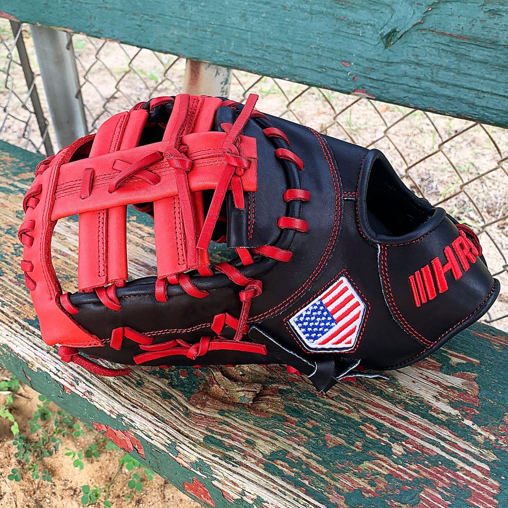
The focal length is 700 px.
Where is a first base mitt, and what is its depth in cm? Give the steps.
Location: (279, 232)
Edges: (26, 218), (496, 282)
Span in the image = sqrt((496 - 26)**2 + (282 - 218)**2) = 474 px
True span ~ 30.2 cm
Depth = focal length * true span / span in the image = 700 * 30.2 / 474 = 44.6 cm
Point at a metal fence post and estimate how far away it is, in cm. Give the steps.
Location: (31, 85)
Edges: (13, 21), (50, 155)
Span in the image = sqrt((50 - 13)**2 + (155 - 21)**2) = 139 px
True span ~ 16.5 cm
Depth = focal length * true span / span in the image = 700 * 16.5 / 139 = 83.1 cm
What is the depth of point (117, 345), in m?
0.462
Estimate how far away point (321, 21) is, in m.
0.546
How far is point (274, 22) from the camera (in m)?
0.562
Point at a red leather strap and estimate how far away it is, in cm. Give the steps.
Location: (210, 347)
Edges: (134, 357), (263, 344)
Span in the image = sqrt((263 - 134)**2 + (357 - 344)**2) = 130 px
True span ~ 8.7 cm
Depth = focal length * true span / span in the image = 700 * 8.7 / 130 = 46.8 cm
